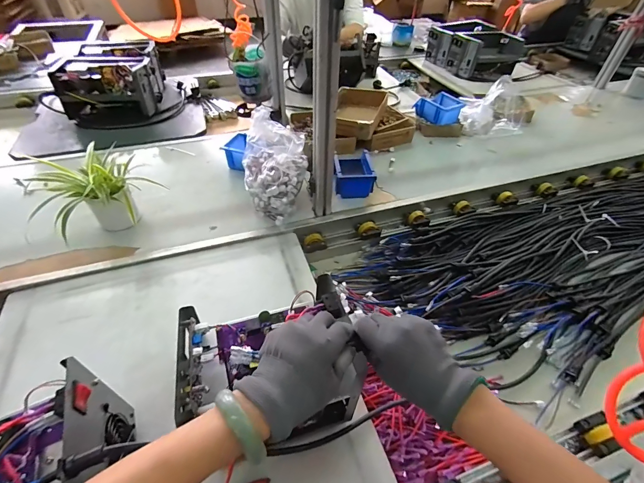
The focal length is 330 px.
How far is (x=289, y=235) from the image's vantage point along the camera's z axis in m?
0.799

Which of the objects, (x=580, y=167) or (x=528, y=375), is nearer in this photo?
(x=528, y=375)

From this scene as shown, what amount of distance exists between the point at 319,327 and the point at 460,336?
466 mm

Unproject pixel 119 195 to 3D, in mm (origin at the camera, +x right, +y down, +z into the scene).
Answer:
(-462, -105, 743)

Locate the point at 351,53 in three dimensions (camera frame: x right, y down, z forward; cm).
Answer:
(11.7, -75.0, 130.1)

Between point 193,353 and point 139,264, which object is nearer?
point 193,353

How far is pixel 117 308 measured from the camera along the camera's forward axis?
63.3cm

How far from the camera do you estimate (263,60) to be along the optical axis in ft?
1.674

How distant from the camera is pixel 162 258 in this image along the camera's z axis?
2.405 feet

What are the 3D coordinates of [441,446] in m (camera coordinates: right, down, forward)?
(0.193, 0.331, 0.526)

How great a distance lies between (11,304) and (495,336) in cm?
98.2

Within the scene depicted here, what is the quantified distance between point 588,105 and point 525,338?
121.8 centimetres

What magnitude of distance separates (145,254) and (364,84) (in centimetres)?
123.2

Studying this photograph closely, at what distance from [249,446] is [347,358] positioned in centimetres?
12.7

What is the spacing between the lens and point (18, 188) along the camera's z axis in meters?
0.946

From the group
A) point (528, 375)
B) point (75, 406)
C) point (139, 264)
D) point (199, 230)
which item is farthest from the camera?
point (199, 230)

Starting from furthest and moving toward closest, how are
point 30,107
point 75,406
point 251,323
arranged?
point 30,107
point 251,323
point 75,406

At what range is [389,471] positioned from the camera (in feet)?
1.515

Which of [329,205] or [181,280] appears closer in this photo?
[181,280]

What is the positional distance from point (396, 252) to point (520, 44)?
141.9 centimetres

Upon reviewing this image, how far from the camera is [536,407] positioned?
581 millimetres

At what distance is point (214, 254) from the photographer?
74.9cm

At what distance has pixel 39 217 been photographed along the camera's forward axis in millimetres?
707
